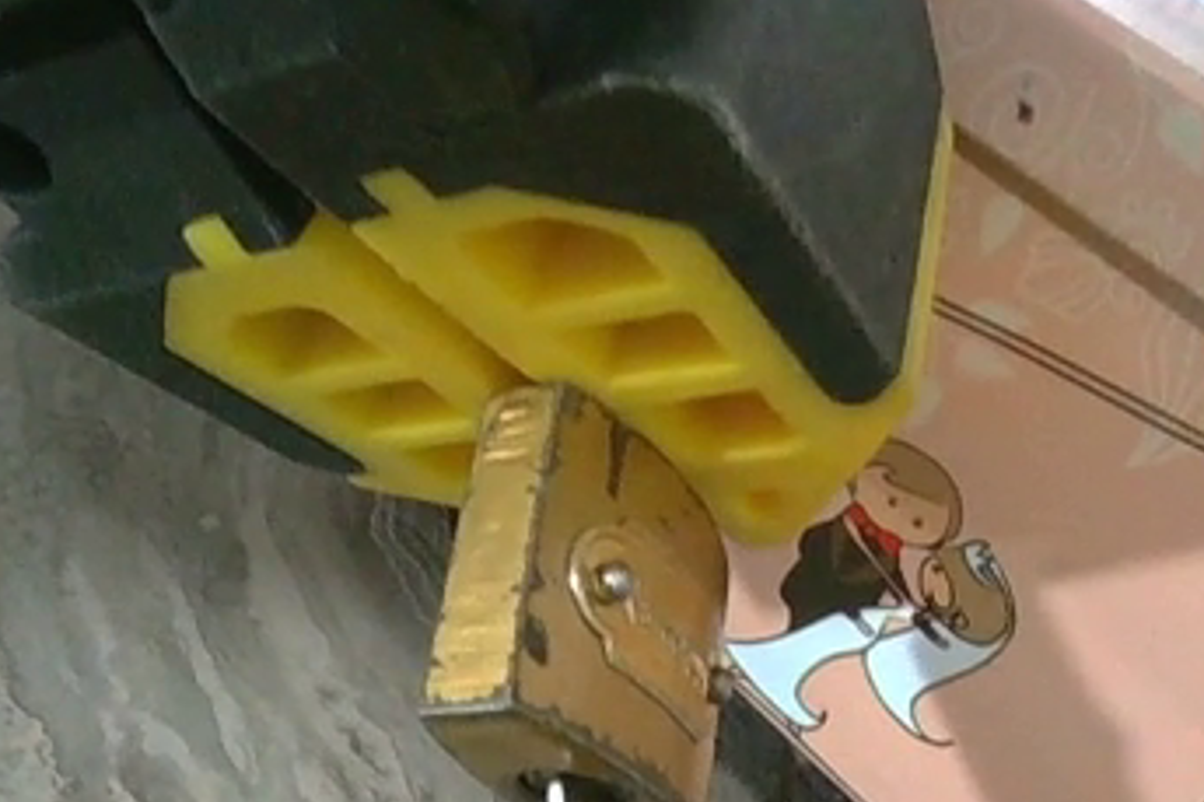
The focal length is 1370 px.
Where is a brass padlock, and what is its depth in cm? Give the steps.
Pixel: (575, 646)
Edge pixels: (565, 775), (604, 410)
Size in pixels = sqrt((604 - 565)^2 + (775 - 410)^2) = 367 px
Physical size: about 2.6 cm
Distance from the camera = focal length * physical size / size in pixels = 1370 * 2.6 / 367 = 9.7 cm
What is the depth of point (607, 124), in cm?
7.1
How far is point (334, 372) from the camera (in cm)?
9.8
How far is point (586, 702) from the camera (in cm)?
9.1
